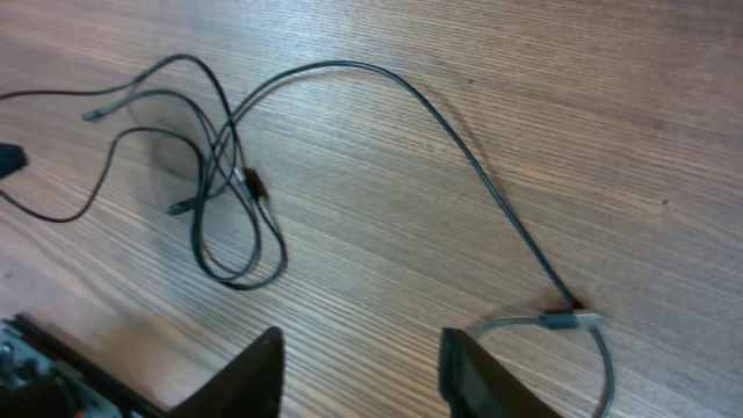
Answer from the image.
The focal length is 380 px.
[request] from the fingertips, is the small connector near column 584, row 319 under 13 cm away
[reply] no
